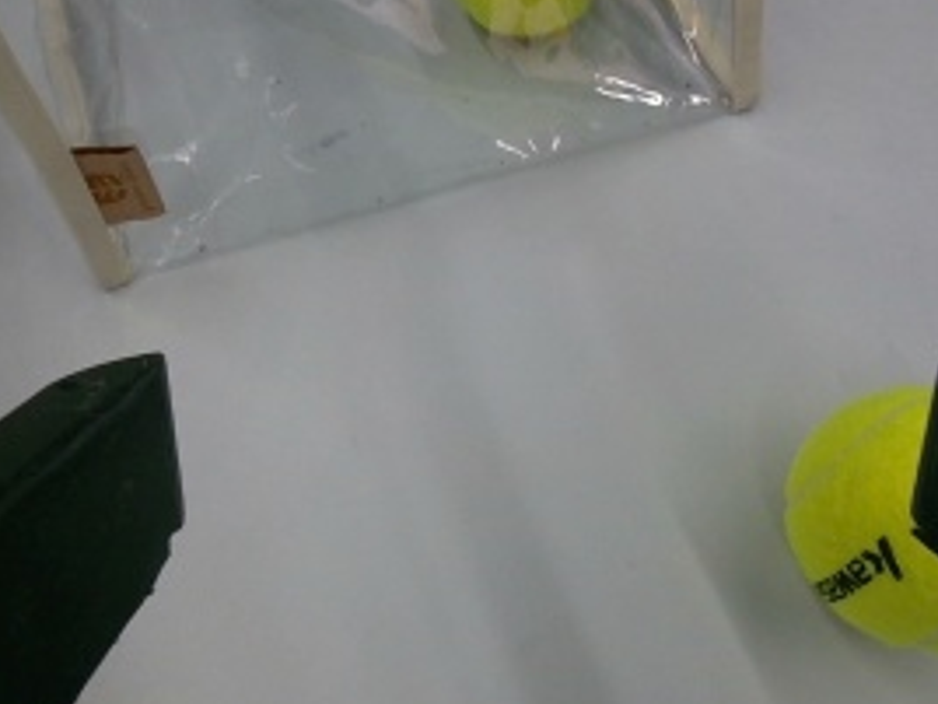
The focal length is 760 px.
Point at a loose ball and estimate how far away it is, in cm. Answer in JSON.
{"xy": [887, 530], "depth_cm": 17.1}
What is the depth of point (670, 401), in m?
0.24
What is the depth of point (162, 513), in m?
0.08
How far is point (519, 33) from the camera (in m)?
0.29
